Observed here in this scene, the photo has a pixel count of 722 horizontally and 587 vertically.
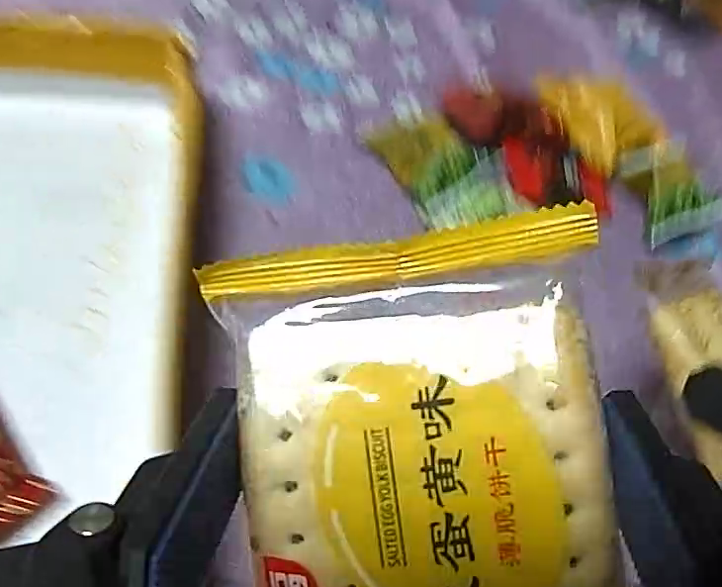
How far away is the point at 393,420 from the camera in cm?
10.2

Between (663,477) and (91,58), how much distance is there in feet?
0.958

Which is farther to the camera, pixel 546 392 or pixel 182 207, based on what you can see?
pixel 182 207

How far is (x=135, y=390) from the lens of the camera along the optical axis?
20.8 cm

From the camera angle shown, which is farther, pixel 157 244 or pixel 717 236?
pixel 717 236

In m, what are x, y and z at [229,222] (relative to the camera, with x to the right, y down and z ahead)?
(-0.057, -0.030, 0.259)

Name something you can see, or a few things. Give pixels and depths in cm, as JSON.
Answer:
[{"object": "yellow-rimmed tray", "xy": [184, 188], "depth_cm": 21.3}, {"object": "square cracker packet", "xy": [428, 477], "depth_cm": 9.8}]

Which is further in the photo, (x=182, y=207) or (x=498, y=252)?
(x=182, y=207)

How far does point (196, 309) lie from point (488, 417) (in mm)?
159

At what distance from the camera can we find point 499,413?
0.100 meters

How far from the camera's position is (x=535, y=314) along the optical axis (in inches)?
4.15

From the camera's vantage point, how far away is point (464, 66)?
0.347m

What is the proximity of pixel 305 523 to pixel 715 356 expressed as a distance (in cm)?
15.6

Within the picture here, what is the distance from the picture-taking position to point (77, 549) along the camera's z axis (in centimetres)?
7.2

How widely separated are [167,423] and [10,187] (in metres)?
0.142

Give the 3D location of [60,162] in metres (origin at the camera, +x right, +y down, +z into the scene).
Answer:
(-0.141, -0.057, 0.254)

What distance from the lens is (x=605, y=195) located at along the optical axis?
1.017ft

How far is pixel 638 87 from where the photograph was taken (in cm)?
37.2
